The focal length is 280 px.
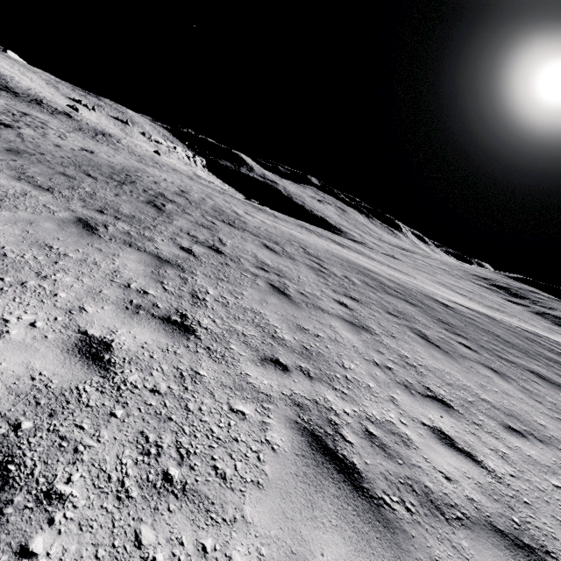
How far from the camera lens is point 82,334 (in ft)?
8.93

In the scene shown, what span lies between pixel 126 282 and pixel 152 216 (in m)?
4.52

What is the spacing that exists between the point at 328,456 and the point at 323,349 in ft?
6.96

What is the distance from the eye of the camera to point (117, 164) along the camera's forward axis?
45.6 feet

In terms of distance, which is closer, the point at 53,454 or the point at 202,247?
the point at 53,454

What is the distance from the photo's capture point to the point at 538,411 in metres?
5.68

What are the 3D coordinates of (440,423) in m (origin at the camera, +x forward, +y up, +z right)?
(3.80, -1.94, 2.17)

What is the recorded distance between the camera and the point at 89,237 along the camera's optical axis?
5.01 meters

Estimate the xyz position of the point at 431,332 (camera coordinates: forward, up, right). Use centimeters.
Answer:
(817, -152, 441)

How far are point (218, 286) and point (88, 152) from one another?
1335cm

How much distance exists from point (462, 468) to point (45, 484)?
3.73m

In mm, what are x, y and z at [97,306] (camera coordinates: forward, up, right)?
(3250, -300, -2118)

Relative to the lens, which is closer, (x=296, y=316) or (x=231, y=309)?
(x=231, y=309)

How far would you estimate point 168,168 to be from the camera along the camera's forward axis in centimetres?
5572

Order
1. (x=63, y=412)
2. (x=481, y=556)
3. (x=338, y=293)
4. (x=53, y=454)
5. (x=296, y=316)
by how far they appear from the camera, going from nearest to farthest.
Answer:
1. (x=53, y=454)
2. (x=63, y=412)
3. (x=481, y=556)
4. (x=296, y=316)
5. (x=338, y=293)

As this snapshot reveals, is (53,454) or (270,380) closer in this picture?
(53,454)

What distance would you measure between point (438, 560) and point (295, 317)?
3.65 m

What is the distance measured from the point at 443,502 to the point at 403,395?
67.9 inches

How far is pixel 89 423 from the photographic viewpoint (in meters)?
1.92

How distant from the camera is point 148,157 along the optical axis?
198ft

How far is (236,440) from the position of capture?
2258mm

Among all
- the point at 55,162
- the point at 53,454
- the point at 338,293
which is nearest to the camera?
the point at 53,454

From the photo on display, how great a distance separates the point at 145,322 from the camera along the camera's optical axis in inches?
131
